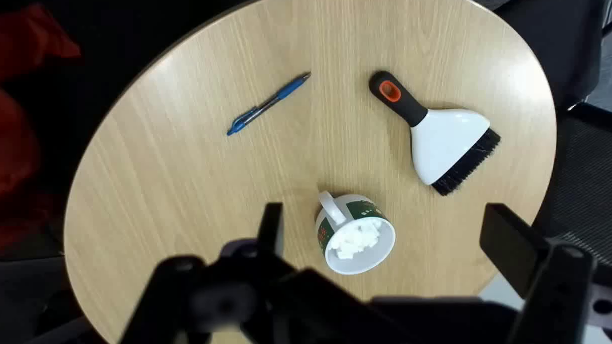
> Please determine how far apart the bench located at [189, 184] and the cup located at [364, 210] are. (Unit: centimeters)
26.7 cm
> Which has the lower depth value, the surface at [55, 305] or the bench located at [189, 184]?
the bench located at [189, 184]
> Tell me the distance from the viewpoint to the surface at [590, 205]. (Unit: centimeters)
98.8 cm
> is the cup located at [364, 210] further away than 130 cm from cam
no
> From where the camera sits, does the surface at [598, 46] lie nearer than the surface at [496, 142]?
no
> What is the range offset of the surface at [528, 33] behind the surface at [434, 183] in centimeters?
23.2 cm
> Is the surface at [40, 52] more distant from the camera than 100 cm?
no
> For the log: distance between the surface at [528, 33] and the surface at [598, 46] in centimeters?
25.0 cm
